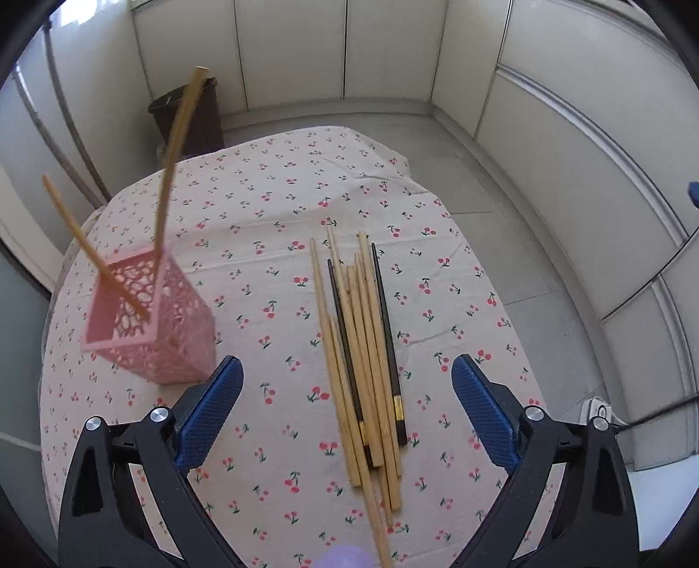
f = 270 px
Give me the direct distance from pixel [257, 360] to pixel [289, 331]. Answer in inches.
Roughly 1.5 in.
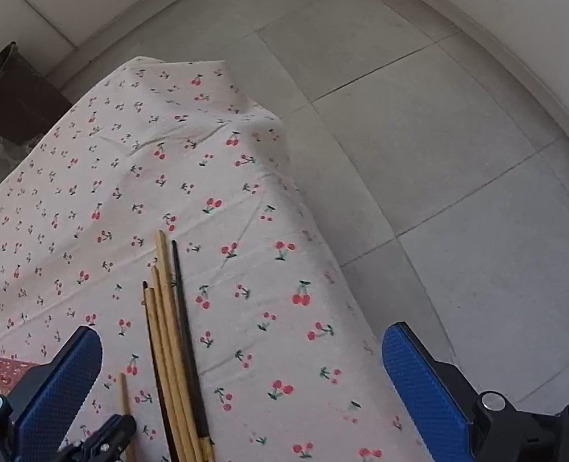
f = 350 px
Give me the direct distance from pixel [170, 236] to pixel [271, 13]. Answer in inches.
Roughly 28.8 in.
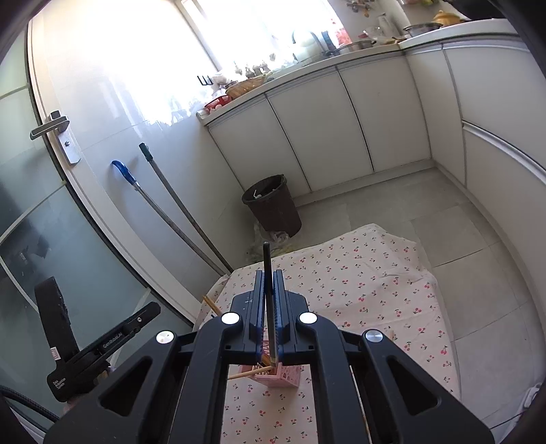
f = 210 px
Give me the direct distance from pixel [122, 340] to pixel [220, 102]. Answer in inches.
Roughly 50.6 in.
